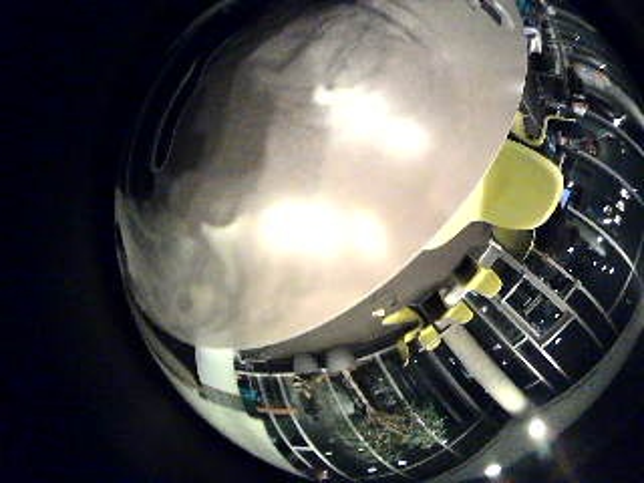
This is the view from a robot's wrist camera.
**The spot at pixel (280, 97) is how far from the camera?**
I'd estimate 4.0cm.

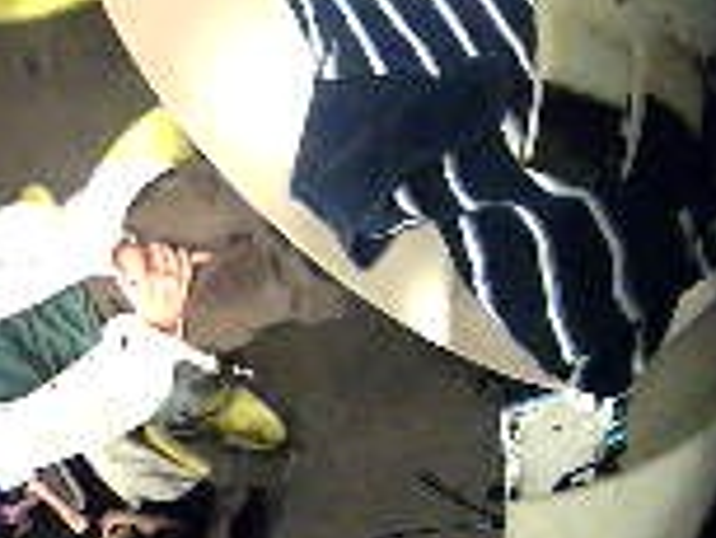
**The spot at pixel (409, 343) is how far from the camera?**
I'd estimate 126.0cm.

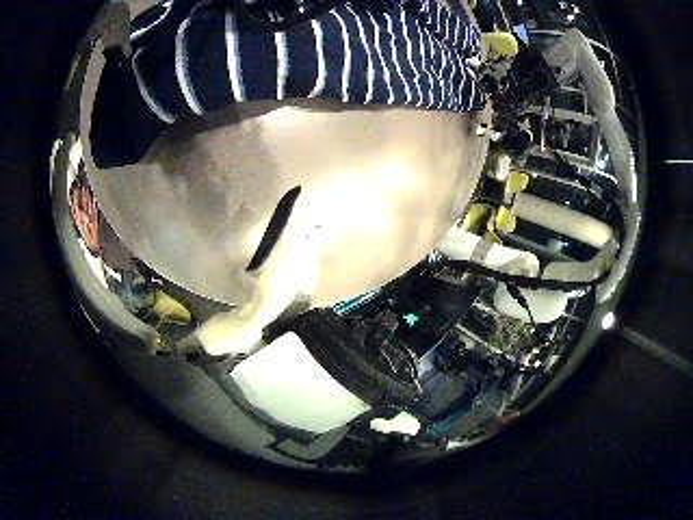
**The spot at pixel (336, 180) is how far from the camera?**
I'd estimate 17.2cm.

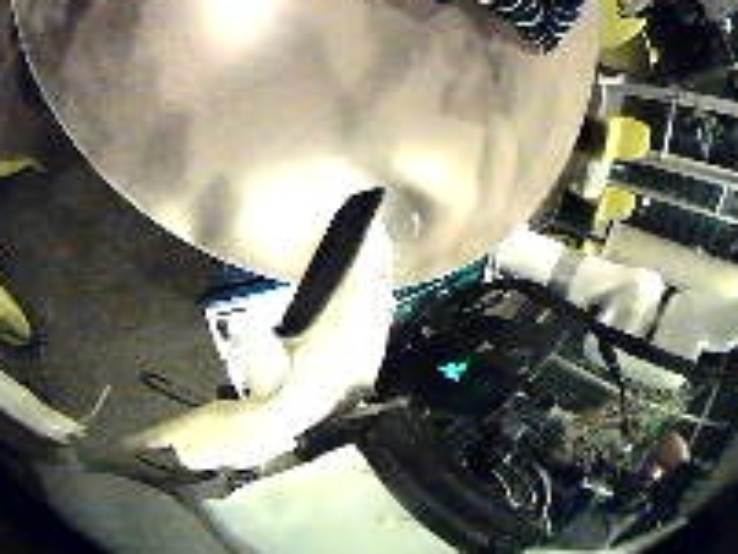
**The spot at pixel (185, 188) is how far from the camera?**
I'd estimate 13.8cm.

